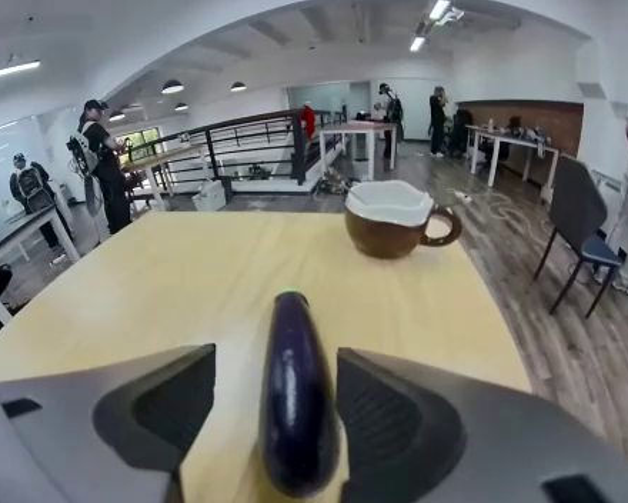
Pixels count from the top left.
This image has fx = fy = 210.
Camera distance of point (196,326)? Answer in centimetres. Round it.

Measured from the camera, point (196,326) is 19 centimetres away.

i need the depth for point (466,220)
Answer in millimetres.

Point (466,220) lies at roughly 2020 millimetres from the camera.

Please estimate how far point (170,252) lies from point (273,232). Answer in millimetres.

The distance from point (170,252) to point (273,232) is 164 millimetres.

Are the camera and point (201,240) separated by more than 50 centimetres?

No

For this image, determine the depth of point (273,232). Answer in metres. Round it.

Along the camera's viewing axis, point (273,232) is 0.32 metres out.

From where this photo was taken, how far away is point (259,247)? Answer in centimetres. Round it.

Point (259,247) sits 29 centimetres from the camera.

